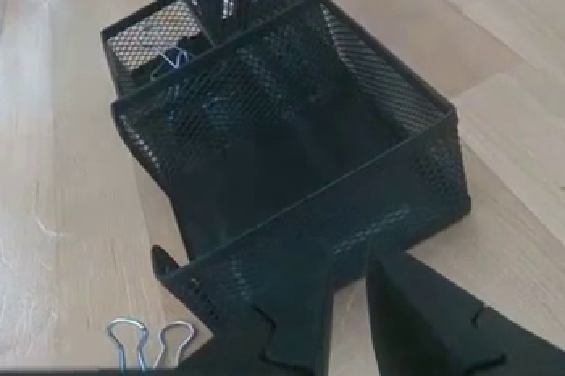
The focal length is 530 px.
> What's the camera's distance to the organizer at (291, 134)?
1) 36.7 cm 2) 76.9 cm 3) 25.3 cm 4) 53.1 cm
3)
> Lateral offset direction of the organizer at (291, 134) relative to the TCP: left or right?
1) right 2) left
2)
